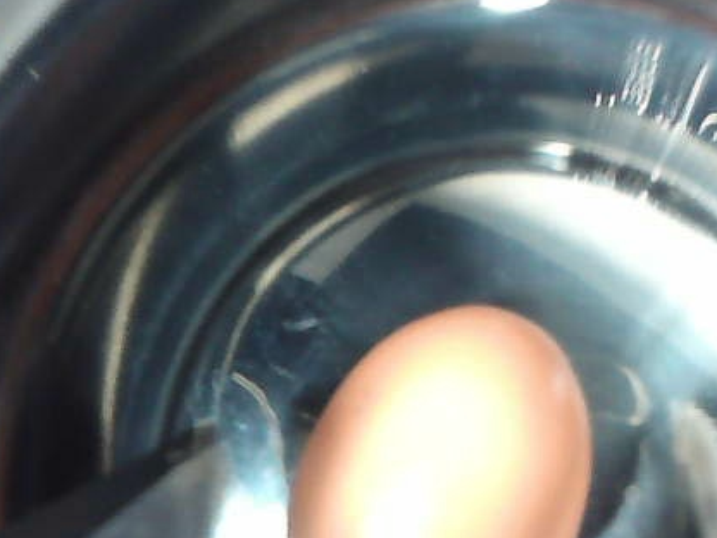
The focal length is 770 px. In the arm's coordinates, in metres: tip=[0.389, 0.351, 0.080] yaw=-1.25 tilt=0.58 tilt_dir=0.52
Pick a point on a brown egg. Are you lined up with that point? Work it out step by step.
Brown egg: pixel (438, 504)
Where the gripper would land: (459, 442)
Offset right in the picture ~ 0.001 m
Offset up in the picture ~ -0.008 m
Picture right, in the arm's axes = (cos(yaw), sin(yaw)) = (cos(-1.25), sin(-1.25)) = (0.315, -0.949)
Picture up, in the arm's axes = (-sin(yaw), cos(yaw)) = (0.949, 0.315)
Move = offset right * picture right + offset up * picture up = 0.001 * (0.315, -0.949) + (-0.008) * (0.949, 0.315) = (-0.007, -0.003) m
New position = tip + move = (0.389, 0.351) + (-0.007, -0.003) = (0.382, 0.348) m
Distance to move = sqrt((-0.007)**2 + (-0.003)**2) = 0.008 m
Lined up (within 0.02 m)? 0.008 < 0.02, so yes
